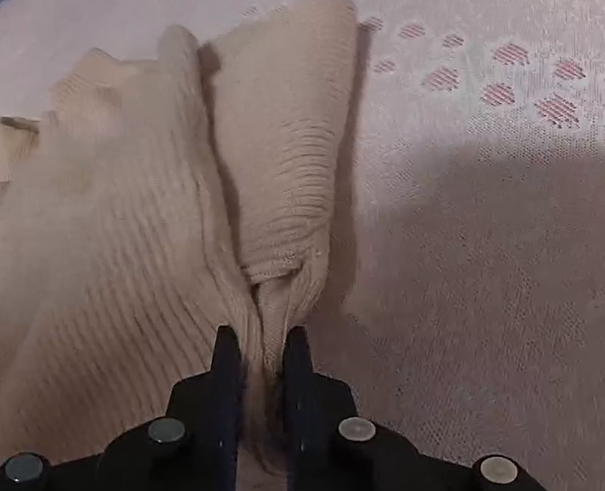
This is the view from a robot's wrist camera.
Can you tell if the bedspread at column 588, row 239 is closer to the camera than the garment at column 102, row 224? yes
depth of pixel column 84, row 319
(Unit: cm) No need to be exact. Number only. 15
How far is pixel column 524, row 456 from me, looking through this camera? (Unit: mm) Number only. 104
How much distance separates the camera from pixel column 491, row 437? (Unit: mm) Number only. 110
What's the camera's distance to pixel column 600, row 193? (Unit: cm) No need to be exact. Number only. 13
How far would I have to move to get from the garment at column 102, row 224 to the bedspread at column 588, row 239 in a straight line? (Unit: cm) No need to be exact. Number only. 17
